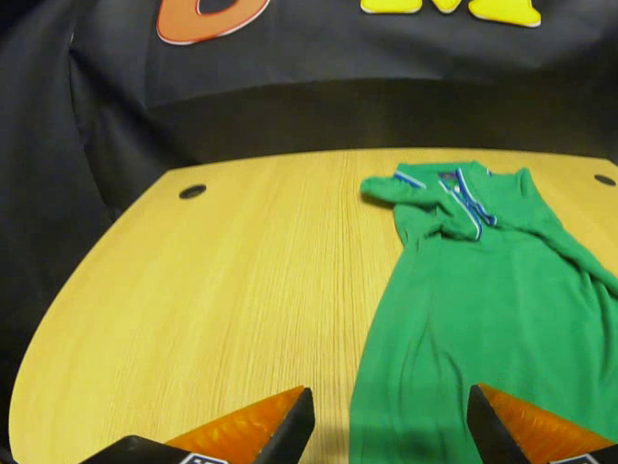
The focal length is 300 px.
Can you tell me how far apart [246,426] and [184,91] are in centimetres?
61.0

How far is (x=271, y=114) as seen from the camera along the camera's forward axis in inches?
20.75

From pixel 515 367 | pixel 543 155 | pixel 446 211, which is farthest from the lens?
pixel 543 155

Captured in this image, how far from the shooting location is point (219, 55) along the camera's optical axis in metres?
0.438

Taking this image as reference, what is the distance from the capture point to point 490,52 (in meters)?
0.364

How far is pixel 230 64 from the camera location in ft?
1.486

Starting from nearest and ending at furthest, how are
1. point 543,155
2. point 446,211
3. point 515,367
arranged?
point 515,367 < point 446,211 < point 543,155

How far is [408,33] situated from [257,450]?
581 mm

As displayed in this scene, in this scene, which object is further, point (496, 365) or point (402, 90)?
point (402, 90)

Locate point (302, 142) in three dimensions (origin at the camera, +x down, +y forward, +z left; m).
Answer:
(-0.199, 0.560, 0.021)

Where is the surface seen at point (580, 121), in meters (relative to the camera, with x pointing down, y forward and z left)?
(-0.300, 0.394, -0.564)

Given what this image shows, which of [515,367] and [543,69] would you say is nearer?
[515,367]

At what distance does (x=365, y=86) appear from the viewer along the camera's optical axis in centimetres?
46.2

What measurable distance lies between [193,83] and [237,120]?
0.134m

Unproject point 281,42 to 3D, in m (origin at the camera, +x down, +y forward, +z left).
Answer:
(-0.371, 0.419, 0.077)

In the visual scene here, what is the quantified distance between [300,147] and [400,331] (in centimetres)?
46.1

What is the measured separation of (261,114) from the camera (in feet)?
1.734

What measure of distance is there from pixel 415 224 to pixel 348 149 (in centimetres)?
29.3

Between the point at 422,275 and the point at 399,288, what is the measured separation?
0.096 ft

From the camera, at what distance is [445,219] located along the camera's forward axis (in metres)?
0.324

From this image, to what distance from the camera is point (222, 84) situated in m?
0.482

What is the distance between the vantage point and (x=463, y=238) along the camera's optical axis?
297mm

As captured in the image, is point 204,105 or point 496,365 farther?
point 204,105
